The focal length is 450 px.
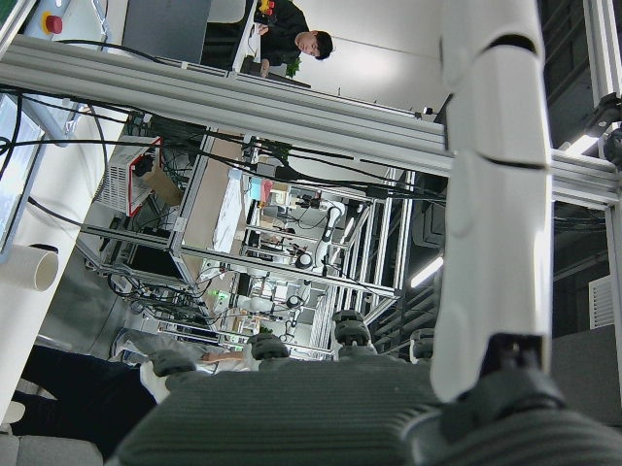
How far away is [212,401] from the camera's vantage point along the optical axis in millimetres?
94

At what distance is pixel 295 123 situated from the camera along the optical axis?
57.4 cm

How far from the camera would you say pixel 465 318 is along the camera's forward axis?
87 mm

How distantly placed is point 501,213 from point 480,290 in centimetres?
1.5

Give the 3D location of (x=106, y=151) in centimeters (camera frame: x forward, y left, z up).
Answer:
(121.6, 55.6, 22.8)

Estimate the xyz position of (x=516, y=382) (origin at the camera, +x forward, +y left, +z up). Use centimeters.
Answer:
(7.7, -3.5, -2.5)

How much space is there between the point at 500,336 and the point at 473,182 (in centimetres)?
3.1

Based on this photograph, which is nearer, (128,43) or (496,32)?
(496,32)

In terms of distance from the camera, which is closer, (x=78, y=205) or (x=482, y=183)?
(x=482, y=183)

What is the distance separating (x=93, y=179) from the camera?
4.089 feet

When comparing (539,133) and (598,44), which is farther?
(598,44)

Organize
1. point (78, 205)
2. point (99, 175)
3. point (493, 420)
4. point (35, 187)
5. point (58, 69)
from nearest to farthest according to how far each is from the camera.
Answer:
point (493, 420) → point (58, 69) → point (35, 187) → point (78, 205) → point (99, 175)

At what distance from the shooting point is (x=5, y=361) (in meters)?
1.002

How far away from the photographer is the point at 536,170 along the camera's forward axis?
8.7 cm

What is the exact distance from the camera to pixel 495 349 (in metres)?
0.081

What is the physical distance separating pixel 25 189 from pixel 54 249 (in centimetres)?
16.2

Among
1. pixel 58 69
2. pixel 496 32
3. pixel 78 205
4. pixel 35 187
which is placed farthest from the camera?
pixel 78 205

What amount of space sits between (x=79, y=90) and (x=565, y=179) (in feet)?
2.082

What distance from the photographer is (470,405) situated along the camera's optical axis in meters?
0.081

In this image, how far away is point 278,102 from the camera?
573mm

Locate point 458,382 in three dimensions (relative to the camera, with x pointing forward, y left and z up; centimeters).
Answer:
(8.6, -2.8, -2.8)

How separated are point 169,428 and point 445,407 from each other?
0.053 metres
